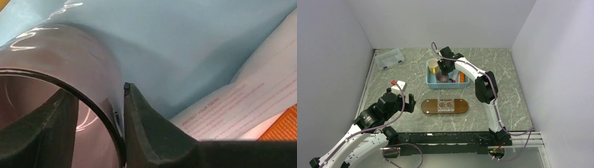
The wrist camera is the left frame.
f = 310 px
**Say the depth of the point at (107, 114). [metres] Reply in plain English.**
The camera is separated from the point at (107, 114) by 0.127 metres.

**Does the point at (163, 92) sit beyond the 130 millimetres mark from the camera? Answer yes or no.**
Yes.

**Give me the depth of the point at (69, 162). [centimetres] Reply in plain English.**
The z-distance from the camera to the point at (69, 162) is 12.3 centimetres.

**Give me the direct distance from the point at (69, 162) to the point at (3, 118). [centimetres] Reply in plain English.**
The point at (3, 118) lies at a distance from the point at (69, 162) of about 7.9 centimetres.

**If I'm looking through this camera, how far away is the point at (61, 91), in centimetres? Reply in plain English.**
The estimated depth of the point at (61, 91) from the camera is 12.2 centimetres.

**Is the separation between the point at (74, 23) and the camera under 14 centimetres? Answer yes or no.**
No.

